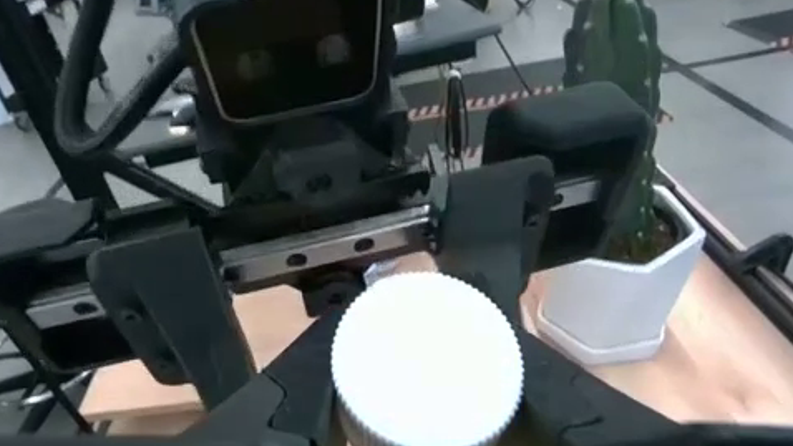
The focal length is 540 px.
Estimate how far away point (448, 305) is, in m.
0.07
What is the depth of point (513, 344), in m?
0.07
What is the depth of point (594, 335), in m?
0.51
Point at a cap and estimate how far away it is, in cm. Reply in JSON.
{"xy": [425, 350], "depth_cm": 7.1}
